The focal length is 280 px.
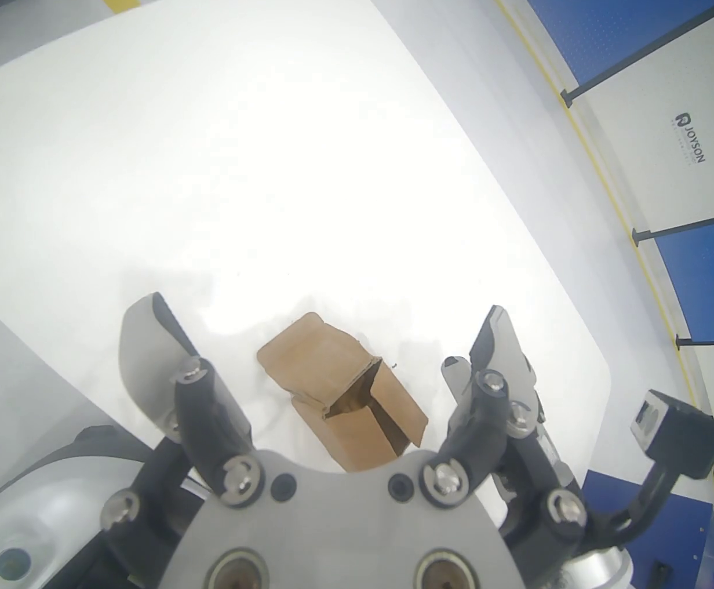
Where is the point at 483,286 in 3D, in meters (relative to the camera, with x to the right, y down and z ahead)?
(0.202, -0.012, 0.447)

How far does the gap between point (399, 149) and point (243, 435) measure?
1.364ft

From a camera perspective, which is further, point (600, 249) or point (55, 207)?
point (600, 249)

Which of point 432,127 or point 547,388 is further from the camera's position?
point 547,388

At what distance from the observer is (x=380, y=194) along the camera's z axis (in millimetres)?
369

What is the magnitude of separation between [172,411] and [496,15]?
3.201 meters

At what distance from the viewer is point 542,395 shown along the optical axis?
49.1cm

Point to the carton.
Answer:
(341,395)

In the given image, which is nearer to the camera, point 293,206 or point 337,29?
point 293,206

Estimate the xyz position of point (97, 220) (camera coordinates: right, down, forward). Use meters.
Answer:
(-0.220, -0.063, 0.217)

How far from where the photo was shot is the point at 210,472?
6.2 centimetres

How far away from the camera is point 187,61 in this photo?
267 mm

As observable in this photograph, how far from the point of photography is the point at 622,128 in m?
2.218

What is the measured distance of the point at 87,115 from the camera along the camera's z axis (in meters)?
0.219

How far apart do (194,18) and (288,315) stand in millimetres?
343

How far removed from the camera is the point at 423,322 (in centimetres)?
37.8

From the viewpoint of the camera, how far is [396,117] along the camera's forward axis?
1.312ft

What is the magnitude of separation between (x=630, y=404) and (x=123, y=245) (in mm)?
3325
